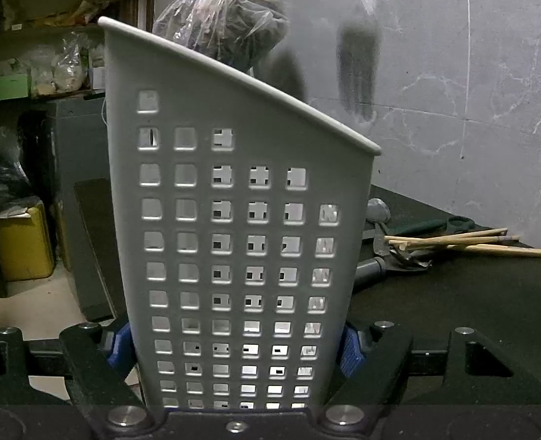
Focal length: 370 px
the surface at (375, 251) vs the surface at (246, 382) nearer - the surface at (246, 382)
the surface at (46, 231) → the surface at (160, 132) length - 1752 mm
distance from the surface at (81, 260) to the surface at (246, 382) - 1327 mm
depth to the surface at (81, 260) - 1240 mm
front-most of the surface at (160, 132), the surface at (46, 231) - the surface at (160, 132)
